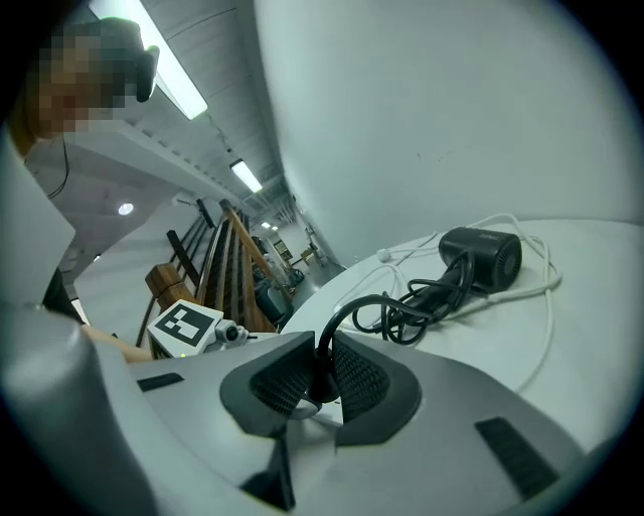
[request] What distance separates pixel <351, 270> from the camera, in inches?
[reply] 20.1 in
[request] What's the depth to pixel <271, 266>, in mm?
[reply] 2968 mm
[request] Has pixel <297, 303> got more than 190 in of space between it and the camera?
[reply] no
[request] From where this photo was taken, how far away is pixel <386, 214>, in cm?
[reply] 67.6 cm
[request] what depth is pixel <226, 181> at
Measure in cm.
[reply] 227.0 cm
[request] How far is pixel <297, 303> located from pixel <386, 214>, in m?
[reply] 2.462 m
